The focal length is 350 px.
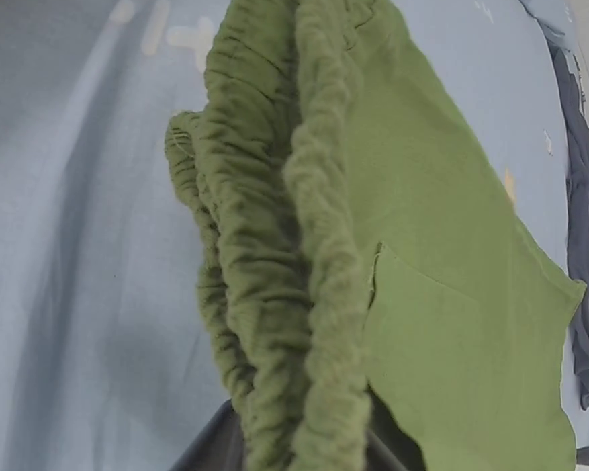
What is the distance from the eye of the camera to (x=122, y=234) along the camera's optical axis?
4.14 inches

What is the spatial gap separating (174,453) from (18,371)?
0.196ft

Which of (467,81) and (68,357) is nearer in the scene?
(68,357)

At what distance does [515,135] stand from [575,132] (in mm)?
386

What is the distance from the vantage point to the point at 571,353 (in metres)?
0.447

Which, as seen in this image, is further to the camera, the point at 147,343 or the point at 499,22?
the point at 499,22

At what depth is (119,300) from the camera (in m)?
0.103

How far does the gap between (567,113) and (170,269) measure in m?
0.790

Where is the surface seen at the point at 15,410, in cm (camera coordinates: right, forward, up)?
(-8.2, 7.9, -5.3)

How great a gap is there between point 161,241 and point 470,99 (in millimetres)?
289

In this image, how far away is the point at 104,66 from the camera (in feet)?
0.335

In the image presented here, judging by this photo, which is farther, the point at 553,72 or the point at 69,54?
the point at 553,72

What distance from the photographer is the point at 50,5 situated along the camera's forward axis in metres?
0.089

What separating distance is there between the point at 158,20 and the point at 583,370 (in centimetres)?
70.3

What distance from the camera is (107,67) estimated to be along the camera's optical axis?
4.05 inches

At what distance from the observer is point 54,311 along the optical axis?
0.091 meters

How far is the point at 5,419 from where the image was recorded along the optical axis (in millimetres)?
77

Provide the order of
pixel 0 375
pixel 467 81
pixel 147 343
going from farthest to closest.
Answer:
pixel 467 81 → pixel 147 343 → pixel 0 375

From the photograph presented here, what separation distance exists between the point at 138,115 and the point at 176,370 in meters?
0.089

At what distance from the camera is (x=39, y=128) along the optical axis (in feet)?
0.293

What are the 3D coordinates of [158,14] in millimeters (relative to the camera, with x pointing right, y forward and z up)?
(-53, 115, 86)

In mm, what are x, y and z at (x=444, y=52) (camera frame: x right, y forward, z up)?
(129, 260, 154)

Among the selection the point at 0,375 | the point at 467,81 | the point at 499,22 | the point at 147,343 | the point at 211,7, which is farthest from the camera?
the point at 499,22
